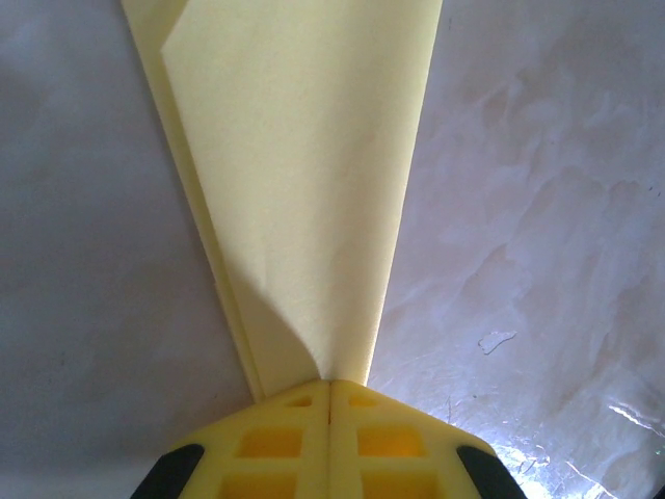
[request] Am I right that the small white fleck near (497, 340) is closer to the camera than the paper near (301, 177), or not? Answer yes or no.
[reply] No.
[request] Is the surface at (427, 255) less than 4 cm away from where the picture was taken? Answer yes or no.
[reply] No.
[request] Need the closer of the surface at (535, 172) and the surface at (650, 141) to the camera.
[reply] Going with the surface at (535, 172).
